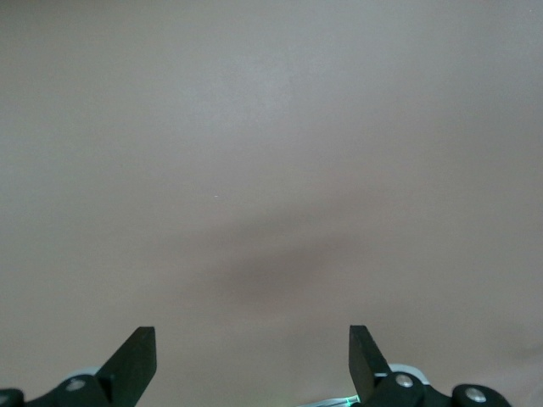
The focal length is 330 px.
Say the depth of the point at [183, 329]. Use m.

0.629 m

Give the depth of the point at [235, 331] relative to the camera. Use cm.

63.2 cm

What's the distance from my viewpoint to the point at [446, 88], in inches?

21.9 in

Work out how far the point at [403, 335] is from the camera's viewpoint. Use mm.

644 mm

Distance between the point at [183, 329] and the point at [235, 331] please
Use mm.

99 mm

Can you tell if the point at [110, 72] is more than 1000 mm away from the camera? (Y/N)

N

